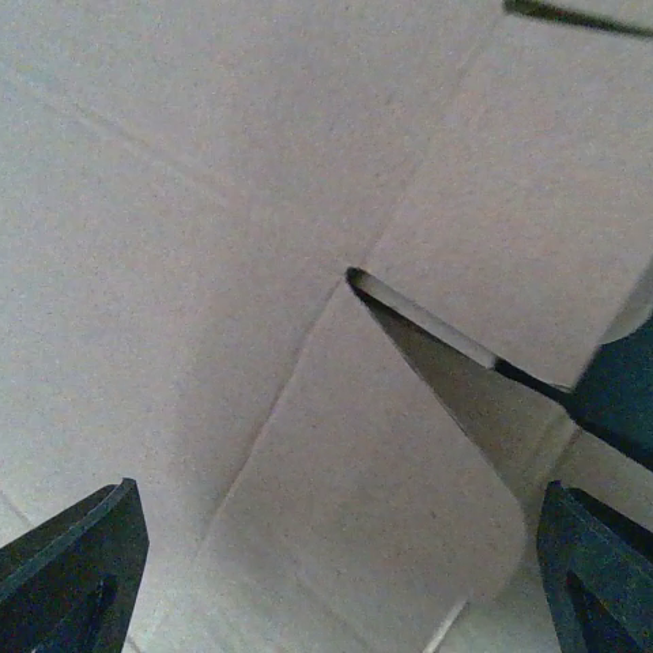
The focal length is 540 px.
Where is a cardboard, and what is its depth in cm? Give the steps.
Position in the image: (572, 153)
Edge pixels: (458, 328), (639, 40)
Span in pixels = √((639 - 458)² + (328 - 40)²) = 340 px
Actual span ≈ 5.3 cm
Depth = focal length · actual span / span in pixels = 540 · 5.3 / 340 = 8.4 cm
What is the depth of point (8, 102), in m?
0.14
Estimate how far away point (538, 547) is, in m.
0.10
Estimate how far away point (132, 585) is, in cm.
9.1
